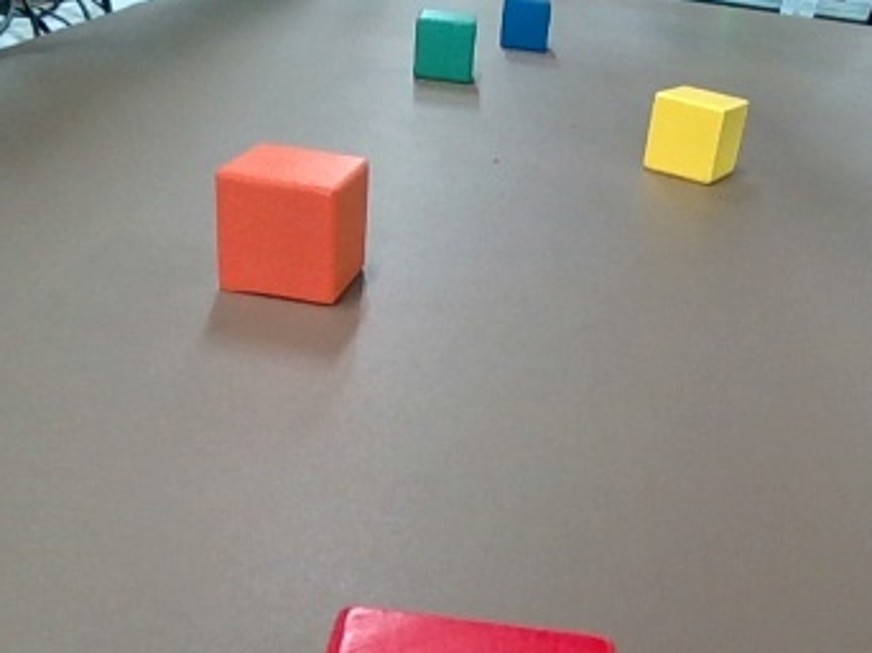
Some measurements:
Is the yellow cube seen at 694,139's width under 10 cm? yes
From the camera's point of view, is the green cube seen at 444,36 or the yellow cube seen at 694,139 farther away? It would be the green cube.
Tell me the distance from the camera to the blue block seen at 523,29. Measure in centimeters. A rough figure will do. Estimated at 104 cm.
